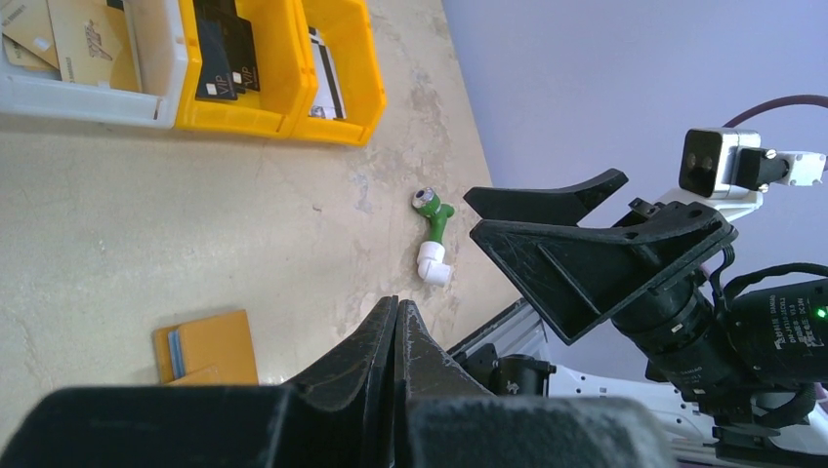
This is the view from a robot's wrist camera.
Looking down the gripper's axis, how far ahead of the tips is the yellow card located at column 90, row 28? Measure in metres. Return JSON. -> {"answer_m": 0.284}
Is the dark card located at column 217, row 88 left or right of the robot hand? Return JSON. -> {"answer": "left"}
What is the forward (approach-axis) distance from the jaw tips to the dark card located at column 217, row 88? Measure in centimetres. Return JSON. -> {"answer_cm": 31.6}
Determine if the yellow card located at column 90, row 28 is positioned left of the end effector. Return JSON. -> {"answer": true}
